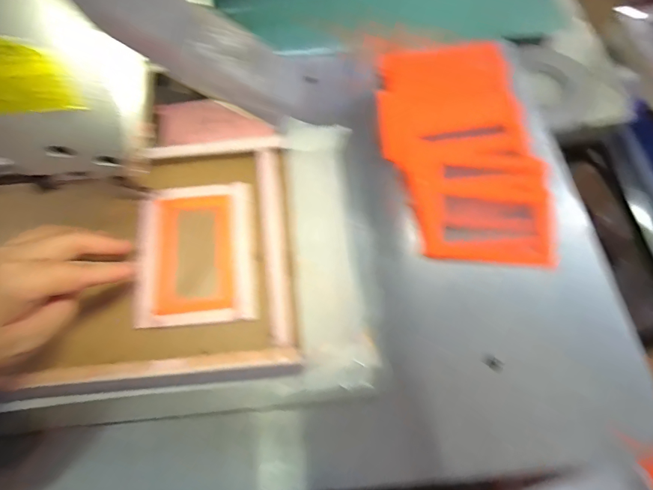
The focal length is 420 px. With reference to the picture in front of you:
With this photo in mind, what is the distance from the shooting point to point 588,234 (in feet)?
1.181

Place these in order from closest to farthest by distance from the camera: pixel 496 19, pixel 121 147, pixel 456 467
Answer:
pixel 121 147 < pixel 456 467 < pixel 496 19

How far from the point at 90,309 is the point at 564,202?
395 millimetres

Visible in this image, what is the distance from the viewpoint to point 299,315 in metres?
0.322

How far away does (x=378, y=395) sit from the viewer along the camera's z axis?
0.304m

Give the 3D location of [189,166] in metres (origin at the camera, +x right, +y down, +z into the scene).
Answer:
(-0.120, -0.068, 0.351)

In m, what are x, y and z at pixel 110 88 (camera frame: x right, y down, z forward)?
(-0.102, -0.074, 0.187)

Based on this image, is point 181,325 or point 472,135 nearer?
point 181,325

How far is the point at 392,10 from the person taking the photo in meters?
0.533

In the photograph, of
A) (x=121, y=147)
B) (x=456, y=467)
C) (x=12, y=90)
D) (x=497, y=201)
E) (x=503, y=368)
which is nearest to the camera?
(x=12, y=90)

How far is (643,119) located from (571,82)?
97 mm

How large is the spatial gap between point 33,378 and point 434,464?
0.285 meters

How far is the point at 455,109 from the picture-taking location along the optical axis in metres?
0.402

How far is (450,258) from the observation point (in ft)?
1.147

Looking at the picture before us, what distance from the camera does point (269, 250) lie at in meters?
0.337

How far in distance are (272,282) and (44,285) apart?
15.7 cm

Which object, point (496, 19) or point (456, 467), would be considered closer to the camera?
point (456, 467)

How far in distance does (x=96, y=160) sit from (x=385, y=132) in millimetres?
253

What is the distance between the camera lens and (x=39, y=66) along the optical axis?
16.9 cm

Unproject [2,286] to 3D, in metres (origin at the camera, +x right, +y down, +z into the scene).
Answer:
(-0.187, 0.024, 0.224)

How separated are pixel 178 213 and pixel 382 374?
0.212 metres

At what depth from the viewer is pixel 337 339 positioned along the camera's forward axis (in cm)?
32.1

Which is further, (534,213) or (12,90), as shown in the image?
(534,213)
